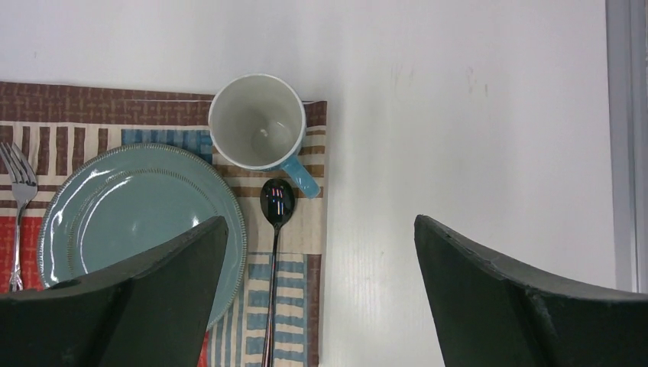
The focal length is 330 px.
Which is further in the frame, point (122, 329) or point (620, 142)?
point (620, 142)

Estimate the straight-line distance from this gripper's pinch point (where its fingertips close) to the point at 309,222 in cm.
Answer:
21.6

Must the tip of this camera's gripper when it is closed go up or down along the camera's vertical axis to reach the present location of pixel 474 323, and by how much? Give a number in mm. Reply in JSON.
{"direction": "down", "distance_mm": 22}

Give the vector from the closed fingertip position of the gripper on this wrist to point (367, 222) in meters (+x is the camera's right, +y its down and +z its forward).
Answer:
(0.053, 0.027, 0.228)

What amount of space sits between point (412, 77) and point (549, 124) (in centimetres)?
17.3

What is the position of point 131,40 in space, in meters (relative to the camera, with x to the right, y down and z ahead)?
(-0.224, -0.168, 0.384)

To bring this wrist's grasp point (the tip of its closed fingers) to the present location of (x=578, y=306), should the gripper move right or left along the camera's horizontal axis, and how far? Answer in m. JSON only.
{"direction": "right", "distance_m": 0.044}

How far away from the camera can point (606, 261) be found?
382mm

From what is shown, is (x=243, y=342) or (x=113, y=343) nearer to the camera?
(x=113, y=343)

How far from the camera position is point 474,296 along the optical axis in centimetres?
9.1

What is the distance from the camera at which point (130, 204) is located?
1.190 ft

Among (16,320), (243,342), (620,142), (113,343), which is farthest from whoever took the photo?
(620,142)

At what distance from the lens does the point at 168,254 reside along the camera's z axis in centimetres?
9.8

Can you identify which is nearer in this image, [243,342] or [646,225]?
[243,342]

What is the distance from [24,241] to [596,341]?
489 mm

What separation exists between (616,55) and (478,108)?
20.1 cm

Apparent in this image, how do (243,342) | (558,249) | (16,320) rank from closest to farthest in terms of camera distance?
1. (16,320)
2. (243,342)
3. (558,249)

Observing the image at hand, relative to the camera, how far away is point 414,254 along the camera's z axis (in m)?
0.376

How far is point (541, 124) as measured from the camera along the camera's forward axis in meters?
0.390

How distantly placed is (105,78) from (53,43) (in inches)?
2.91

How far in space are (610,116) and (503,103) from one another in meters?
0.144

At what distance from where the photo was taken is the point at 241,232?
0.351m

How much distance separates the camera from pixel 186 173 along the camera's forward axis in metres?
0.359

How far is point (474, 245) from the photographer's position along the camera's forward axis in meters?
0.107

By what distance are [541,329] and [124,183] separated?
1.305ft

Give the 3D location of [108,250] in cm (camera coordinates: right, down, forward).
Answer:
(-23.4, 7.2, 35.9)

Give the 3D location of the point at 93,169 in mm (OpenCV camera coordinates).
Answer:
(-248, -17, 355)
